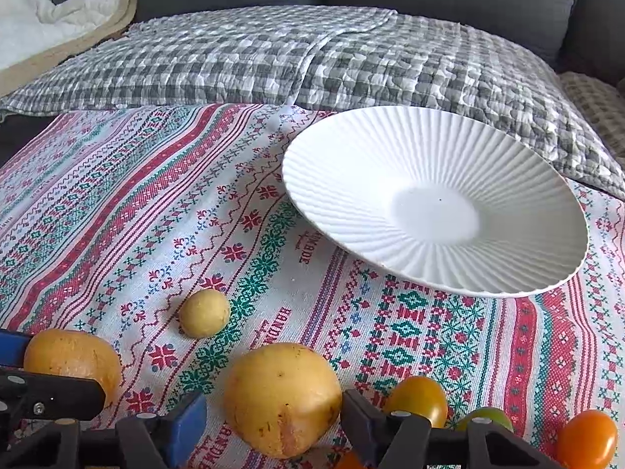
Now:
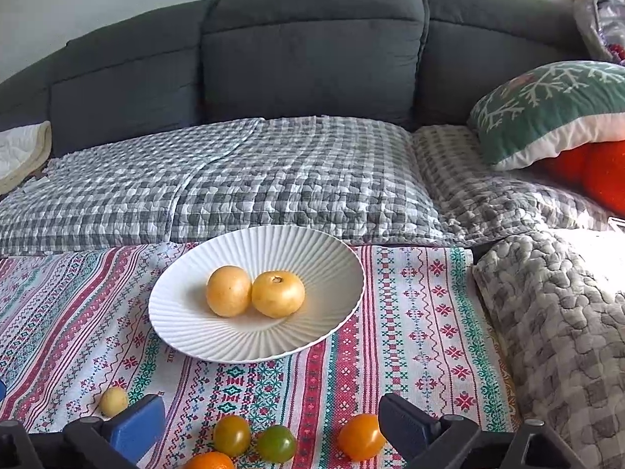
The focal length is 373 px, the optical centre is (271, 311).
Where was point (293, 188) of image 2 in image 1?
[467, 80]
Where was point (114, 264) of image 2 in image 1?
[214, 121]
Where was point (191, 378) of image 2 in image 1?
[340, 296]
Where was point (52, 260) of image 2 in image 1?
[125, 113]
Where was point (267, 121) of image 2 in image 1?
[402, 15]
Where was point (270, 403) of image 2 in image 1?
[464, 363]
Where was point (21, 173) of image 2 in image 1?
[96, 35]
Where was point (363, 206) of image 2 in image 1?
[552, 127]
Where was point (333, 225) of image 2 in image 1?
[518, 137]
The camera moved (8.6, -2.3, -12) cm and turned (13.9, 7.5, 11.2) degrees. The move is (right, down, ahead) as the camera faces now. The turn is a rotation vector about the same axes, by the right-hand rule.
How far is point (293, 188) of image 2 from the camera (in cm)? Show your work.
Same point in image 1: (467, 80)
Lens distortion: too large to triangulate
Estimated depth ≈ 47.7 cm
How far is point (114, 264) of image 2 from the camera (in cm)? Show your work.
Same point in image 1: (214, 121)
Lens distortion: too large to triangulate
Estimated depth ≈ 49.0 cm
